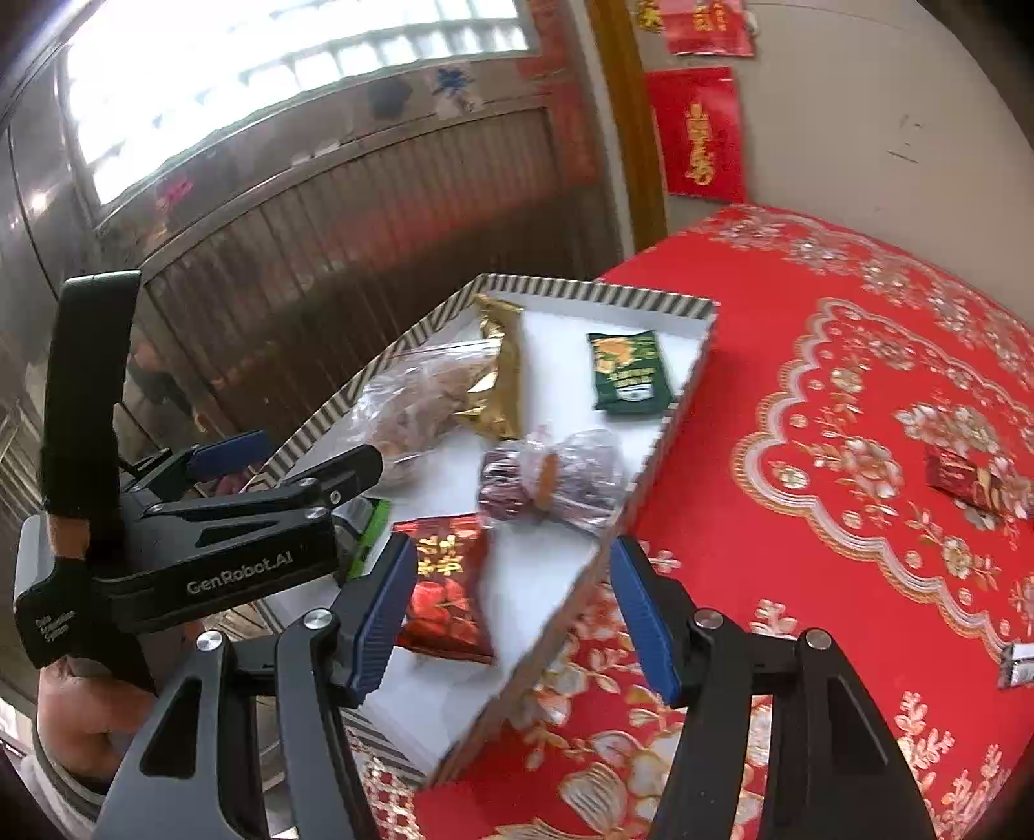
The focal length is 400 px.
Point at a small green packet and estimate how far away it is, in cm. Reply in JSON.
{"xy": [633, 386], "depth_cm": 23.9}
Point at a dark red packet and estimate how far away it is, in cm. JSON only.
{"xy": [443, 625], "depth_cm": 15.7}
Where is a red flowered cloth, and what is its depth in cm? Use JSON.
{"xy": [791, 508], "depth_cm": 17.0}
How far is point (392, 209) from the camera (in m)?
0.41
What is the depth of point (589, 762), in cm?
11.9
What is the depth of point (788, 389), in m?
0.22
